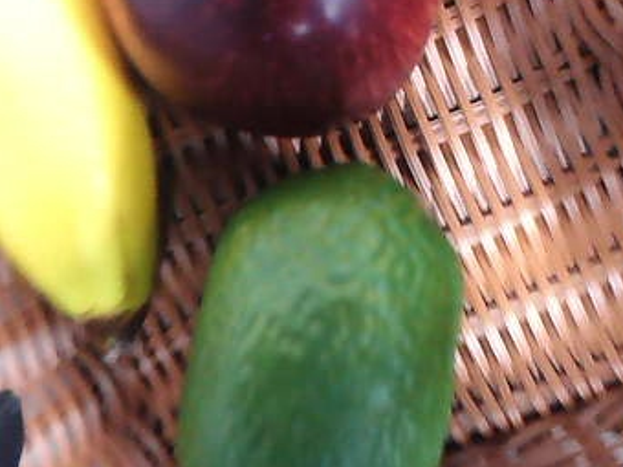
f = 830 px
(1) Less than 400 mm from the camera: is that where the basket at pixel (x=596, y=136) is? Write 1 for yes and 0 for no.
Solution: 1
(2) What's the straight distance from the basket at pixel (x=596, y=136) over to the avocado at pixel (x=321, y=376) in mm?
Solution: I get 88 mm.
(3) Estimate the camera's range to the spot at pixel (x=96, y=444). (Unit: mm)
Solution: Its depth is about 200 mm.
(4) depth of the avocado at pixel (x=321, y=376)
(Unit: mm)
Solution: It's roughly 142 mm from the lens.
